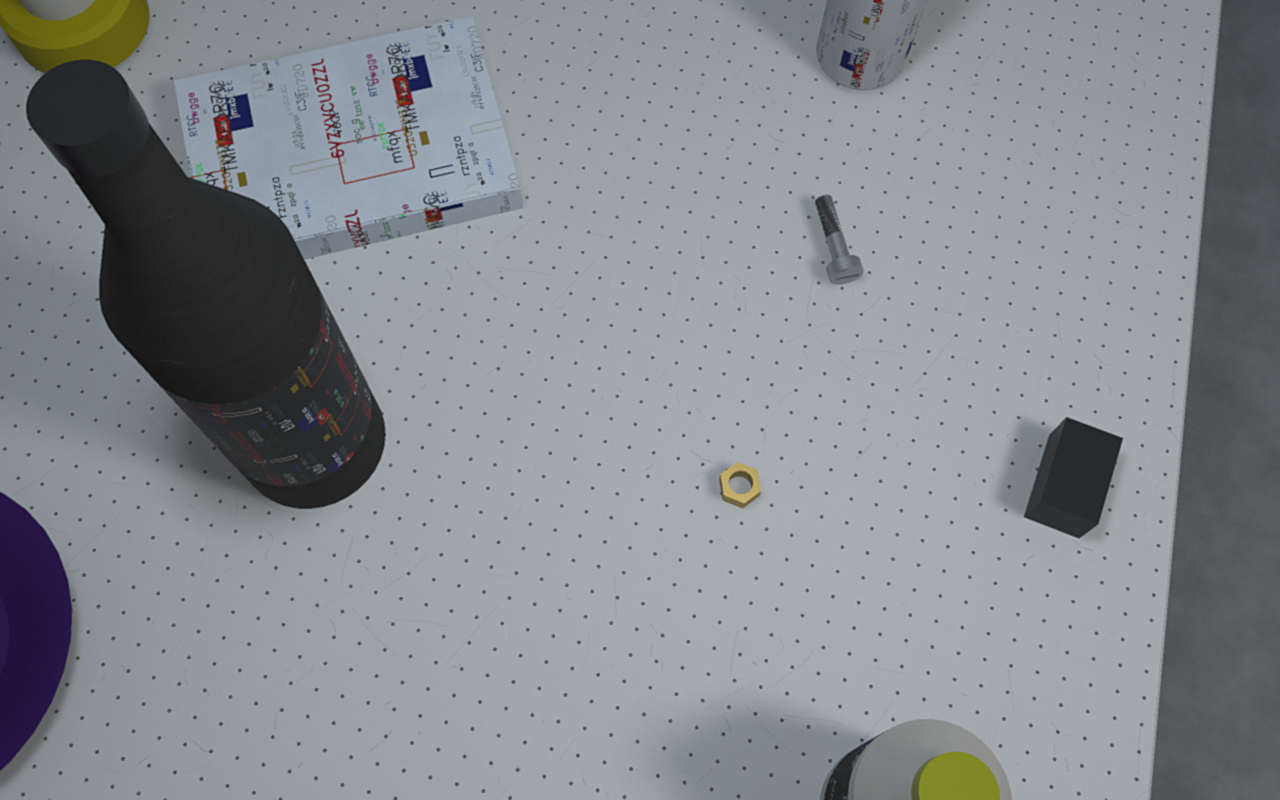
Question: Depth reading at the bolt at pixel x=837, y=245?
(A) 174mm
(B) 679mm
(C) 1341mm
(D) 344mm
Answer: B

Question: what depth is the block at pixel x=1073, y=478 at
(A) 345mm
(B) 619mm
Answer: B

Question: Distance of the spot at pixel x=19, y=215 from the lens?
(A) 1505mm
(B) 695mm
Answer: B

